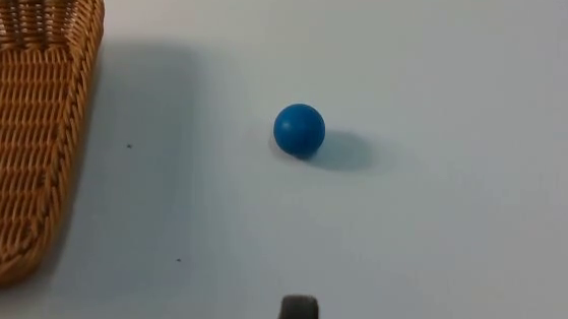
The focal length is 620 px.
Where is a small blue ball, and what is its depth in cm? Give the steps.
Pixel: (299, 128)
Edge pixels: (299, 104), (299, 157)
Apparent size = 157 - 104 = 53 px
Real size ≈ 4.5 cm
Depth = focal length · real size / apparent size = 620 · 4.5 / 53 = 52.6 cm
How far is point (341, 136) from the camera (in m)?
0.544
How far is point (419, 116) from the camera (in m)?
0.565
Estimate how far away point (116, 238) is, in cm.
46.7
